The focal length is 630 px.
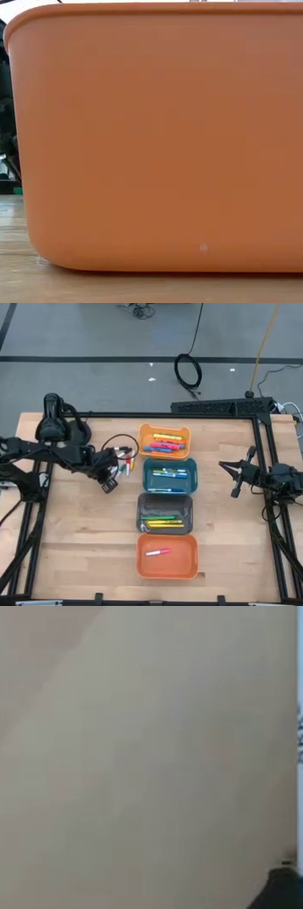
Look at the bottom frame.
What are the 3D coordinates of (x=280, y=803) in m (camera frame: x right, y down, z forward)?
(0.022, 0.008, 0.104)

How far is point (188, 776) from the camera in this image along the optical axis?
109 mm

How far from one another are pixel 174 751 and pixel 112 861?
2.3cm

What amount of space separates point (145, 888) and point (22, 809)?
1.04 inches

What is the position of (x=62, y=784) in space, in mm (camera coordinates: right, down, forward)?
(-15, 5, 117)

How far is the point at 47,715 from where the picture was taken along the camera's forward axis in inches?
4.62

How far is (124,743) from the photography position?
0.373 feet

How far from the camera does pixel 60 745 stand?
0.12m

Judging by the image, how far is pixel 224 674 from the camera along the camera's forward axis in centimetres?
10.7

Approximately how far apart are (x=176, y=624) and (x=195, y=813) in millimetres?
33

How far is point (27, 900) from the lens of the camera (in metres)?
0.12

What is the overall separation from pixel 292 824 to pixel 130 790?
0.03 metres

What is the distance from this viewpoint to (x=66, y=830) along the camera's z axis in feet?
0.38

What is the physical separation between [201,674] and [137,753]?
0.02m

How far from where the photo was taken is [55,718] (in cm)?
11.7

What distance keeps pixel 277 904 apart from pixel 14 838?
0.05 meters

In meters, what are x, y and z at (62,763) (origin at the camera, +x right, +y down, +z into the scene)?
(-0.015, 0.001, 0.117)

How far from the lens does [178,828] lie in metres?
0.11
